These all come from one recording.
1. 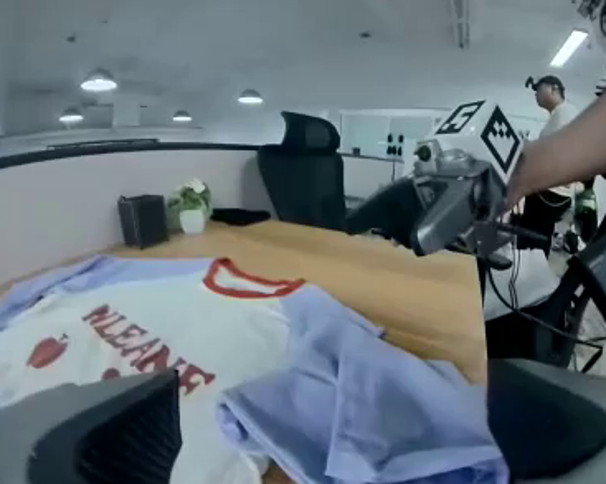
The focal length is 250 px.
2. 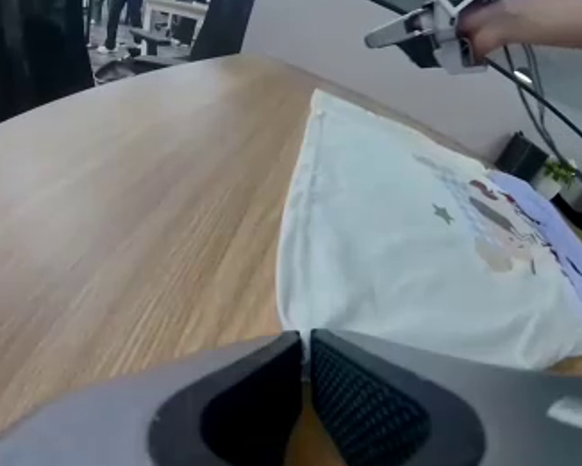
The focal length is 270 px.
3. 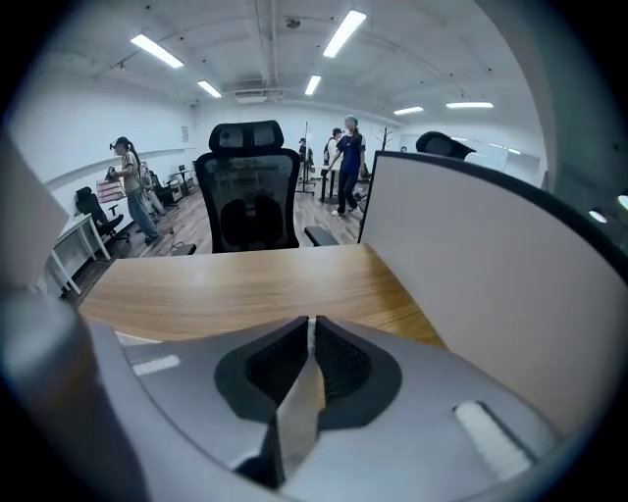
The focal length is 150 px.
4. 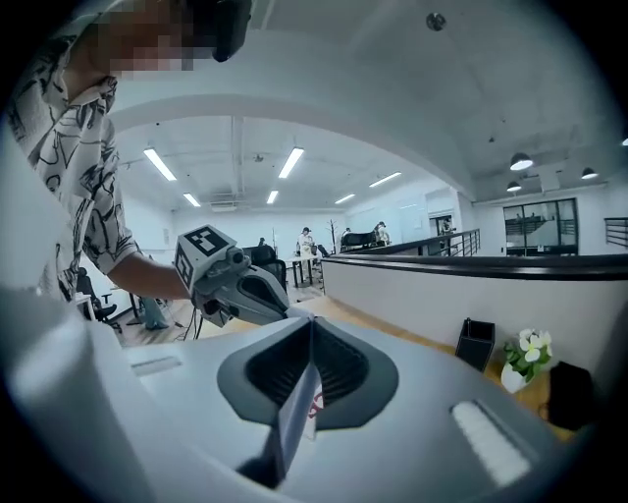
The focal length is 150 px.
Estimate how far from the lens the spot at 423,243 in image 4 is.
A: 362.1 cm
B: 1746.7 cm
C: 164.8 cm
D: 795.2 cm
C: 164.8 cm

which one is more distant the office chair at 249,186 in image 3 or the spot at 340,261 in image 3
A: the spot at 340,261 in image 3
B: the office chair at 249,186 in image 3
B: the office chair at 249,186 in image 3

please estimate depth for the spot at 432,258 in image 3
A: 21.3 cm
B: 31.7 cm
A: 21.3 cm

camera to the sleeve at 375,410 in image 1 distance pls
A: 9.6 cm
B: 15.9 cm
B: 15.9 cm

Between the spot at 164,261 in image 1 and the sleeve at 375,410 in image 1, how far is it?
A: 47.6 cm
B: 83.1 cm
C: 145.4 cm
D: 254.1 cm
A: 47.6 cm

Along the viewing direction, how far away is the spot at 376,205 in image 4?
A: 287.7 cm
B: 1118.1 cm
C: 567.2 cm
C: 567.2 cm

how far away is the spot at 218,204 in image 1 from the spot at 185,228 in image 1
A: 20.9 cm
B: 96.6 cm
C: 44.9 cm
A: 20.9 cm

